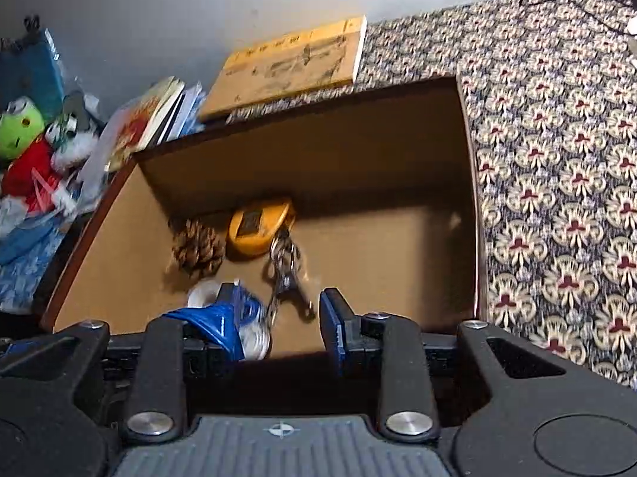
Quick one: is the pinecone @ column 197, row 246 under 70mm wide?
Yes
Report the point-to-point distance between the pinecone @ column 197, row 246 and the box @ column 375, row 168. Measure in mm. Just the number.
173
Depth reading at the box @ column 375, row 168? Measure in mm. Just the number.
374
